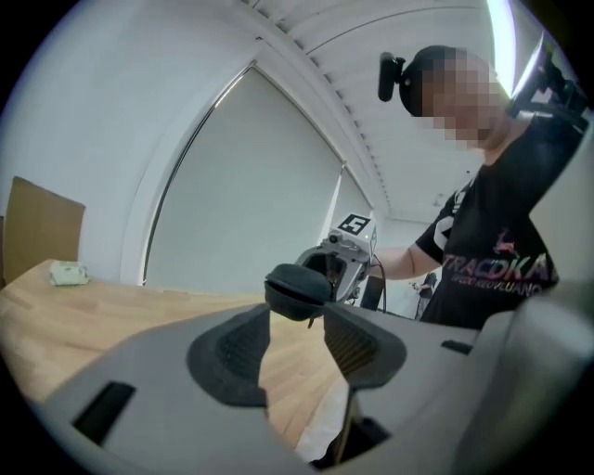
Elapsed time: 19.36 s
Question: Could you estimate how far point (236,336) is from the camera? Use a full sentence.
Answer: The camera is separated from point (236,336) by 66mm.

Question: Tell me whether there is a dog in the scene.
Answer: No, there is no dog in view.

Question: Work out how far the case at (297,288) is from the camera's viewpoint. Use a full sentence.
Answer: The estimated depth of the case at (297,288) from the camera is 142mm.

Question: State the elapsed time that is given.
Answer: 19.36 s

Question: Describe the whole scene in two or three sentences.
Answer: A wide-angle camera looks past a grey gripper with black ridged jaws toward a light wooden surface in a white room. A person in a black printed T-shirt stands on the right, with a device bearing a black-and-white marker near their hand. A brown panel and a small pale green packet are on the left, and large pale panels cover part of the wall behind.

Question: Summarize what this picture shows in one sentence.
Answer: A fisheye view from a gripper shows a dark rounded object near its black jaws, with a person in a black T-shirt holding another device beside a wooden surface.

